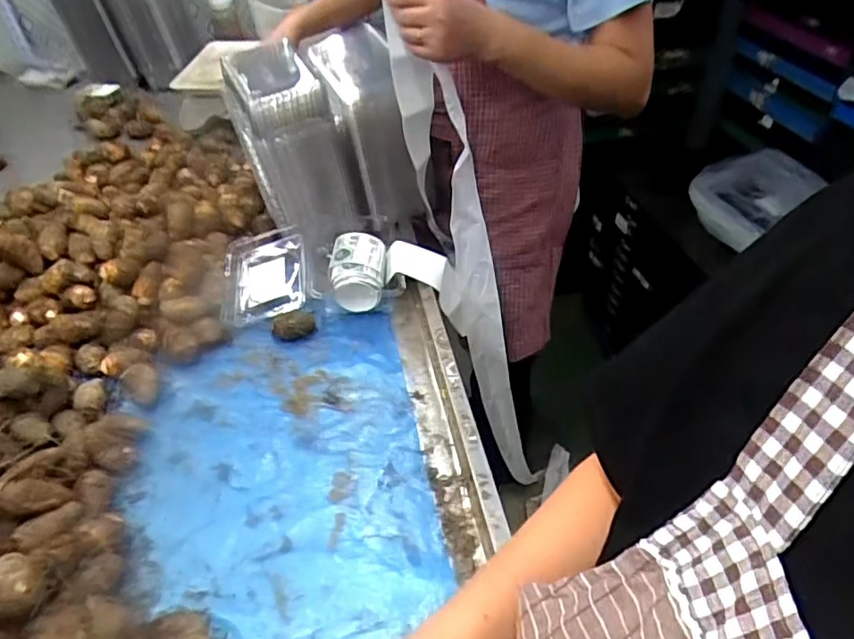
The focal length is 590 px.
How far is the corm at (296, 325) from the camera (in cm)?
81.7
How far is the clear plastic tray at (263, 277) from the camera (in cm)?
86.7
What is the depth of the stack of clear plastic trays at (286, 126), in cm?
87.6
